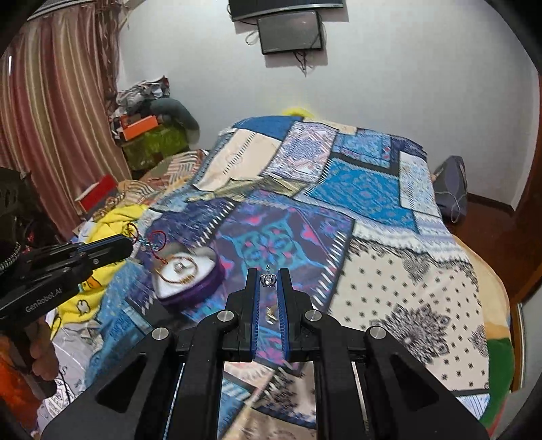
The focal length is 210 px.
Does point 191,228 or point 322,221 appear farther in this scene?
point 191,228

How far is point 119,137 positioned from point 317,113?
1.559 meters

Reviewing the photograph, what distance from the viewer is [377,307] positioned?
21.4 cm

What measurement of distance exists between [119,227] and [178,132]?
137.7cm

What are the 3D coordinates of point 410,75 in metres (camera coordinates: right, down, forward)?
(0.902, -0.913, 0.796)

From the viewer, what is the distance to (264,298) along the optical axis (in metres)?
0.249

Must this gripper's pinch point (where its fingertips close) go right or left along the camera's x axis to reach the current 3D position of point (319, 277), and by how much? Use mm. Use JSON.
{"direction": "right", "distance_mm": 69}

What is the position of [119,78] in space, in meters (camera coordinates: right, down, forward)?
(-1.492, -1.500, 1.366)

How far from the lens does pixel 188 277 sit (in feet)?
0.808

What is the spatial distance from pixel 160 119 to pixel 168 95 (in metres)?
0.336

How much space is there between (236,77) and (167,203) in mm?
1260

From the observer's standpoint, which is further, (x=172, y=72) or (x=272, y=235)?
(x=172, y=72)

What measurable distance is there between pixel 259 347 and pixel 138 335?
0.519ft

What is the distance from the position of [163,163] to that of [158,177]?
0.144 meters

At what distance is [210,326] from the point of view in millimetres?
70

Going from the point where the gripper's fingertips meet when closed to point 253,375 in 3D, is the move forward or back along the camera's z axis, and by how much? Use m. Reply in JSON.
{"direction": "forward", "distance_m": 0.045}

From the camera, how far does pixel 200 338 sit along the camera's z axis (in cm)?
6.3

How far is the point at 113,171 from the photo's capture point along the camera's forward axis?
1465mm

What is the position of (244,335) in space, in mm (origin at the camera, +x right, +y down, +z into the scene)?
(-7, 41, 69)

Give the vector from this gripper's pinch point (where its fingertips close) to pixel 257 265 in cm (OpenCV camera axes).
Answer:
(-0.9, 2.0, 14.9)

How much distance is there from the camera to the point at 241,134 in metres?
0.674

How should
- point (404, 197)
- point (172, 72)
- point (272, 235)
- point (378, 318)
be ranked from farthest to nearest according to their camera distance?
point (172, 72) > point (404, 197) > point (272, 235) > point (378, 318)

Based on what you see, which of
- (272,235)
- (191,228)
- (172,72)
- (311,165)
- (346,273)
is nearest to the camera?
(346,273)

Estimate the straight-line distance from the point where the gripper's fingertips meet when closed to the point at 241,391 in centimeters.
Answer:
13.7

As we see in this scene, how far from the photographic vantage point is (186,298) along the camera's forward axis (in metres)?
0.229

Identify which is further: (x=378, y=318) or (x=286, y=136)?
(x=286, y=136)

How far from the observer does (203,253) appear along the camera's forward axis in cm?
27.7
